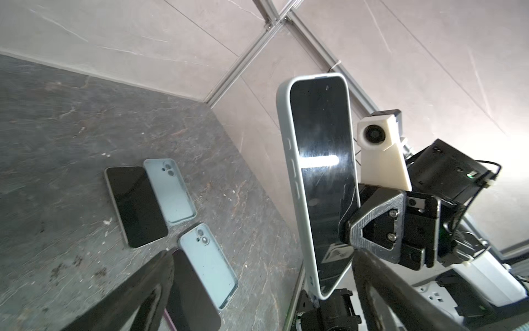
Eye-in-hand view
If the camera stays put, does the dark phone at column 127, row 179 need to go right or left to end up horizontally centred?
[a] left [b] right
-> b
which way must the pale grey-blue silicone phone case at column 166, row 179 travel sideways to end up centred in the photo?
[a] left [b] right
-> b
